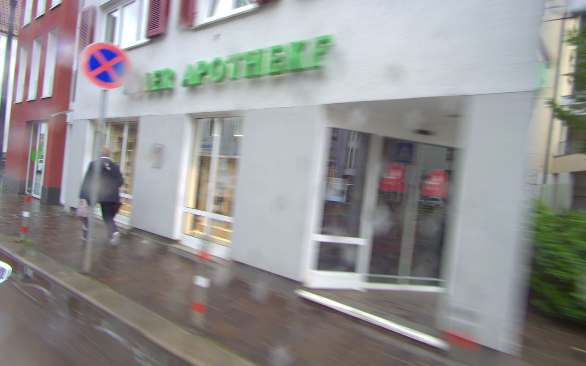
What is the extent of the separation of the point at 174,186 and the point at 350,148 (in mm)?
5395

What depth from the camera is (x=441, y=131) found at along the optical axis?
4312 mm

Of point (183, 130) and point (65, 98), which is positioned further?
point (65, 98)

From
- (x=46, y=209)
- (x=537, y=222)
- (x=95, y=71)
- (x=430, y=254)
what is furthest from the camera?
(x=46, y=209)

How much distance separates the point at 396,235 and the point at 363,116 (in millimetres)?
3391

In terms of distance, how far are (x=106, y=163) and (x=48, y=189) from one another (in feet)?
17.0

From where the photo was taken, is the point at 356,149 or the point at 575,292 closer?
the point at 575,292

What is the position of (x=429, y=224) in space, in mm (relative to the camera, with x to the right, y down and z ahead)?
(3621, 868, 8046)

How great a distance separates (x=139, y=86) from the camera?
19.9 ft

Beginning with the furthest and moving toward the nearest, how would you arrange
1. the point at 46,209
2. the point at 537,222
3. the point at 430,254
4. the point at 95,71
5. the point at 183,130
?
the point at 46,209, the point at 430,254, the point at 183,130, the point at 537,222, the point at 95,71

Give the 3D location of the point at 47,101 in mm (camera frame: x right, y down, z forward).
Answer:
(-7546, -2633, 9200)

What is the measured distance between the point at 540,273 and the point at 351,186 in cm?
551

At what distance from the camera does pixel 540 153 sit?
2.64 m

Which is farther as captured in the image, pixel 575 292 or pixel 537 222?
pixel 537 222

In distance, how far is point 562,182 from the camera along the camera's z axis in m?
14.1

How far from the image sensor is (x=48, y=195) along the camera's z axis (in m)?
8.86

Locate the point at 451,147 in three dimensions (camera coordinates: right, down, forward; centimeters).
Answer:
(227, -61, 435)

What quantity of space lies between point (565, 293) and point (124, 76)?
6295 mm

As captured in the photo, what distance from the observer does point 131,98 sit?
6.42 m

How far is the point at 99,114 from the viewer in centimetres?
720

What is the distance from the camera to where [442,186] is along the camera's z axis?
14.5 feet

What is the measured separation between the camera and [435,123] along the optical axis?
161 inches

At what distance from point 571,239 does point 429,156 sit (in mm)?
4200
